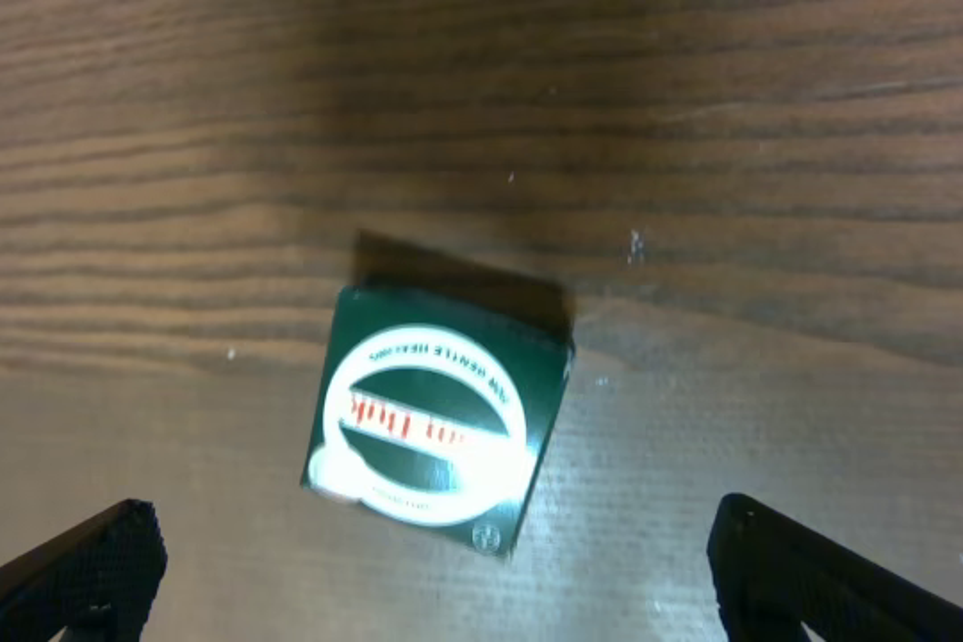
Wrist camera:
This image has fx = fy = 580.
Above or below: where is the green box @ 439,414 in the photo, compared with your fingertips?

above

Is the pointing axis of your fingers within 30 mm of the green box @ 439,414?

yes

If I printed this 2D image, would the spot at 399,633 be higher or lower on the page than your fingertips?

lower

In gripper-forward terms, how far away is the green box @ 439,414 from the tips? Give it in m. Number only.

0.058

